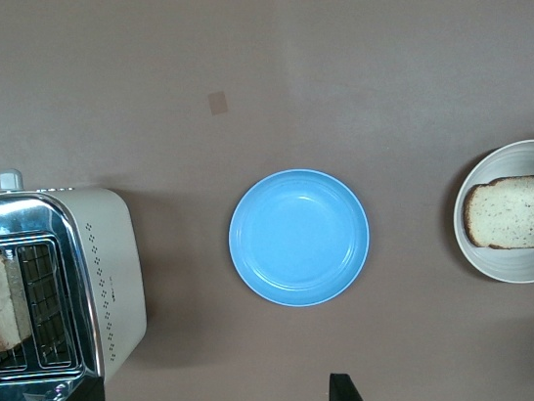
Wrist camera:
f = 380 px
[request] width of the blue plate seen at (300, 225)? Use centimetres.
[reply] 20.0 cm.
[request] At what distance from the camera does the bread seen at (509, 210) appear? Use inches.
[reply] 20.6 in.
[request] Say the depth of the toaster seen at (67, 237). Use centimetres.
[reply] 39.6 cm.
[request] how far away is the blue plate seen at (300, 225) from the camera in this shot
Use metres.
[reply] 0.553 m.
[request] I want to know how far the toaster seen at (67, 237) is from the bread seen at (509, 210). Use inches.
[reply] 22.4 in.
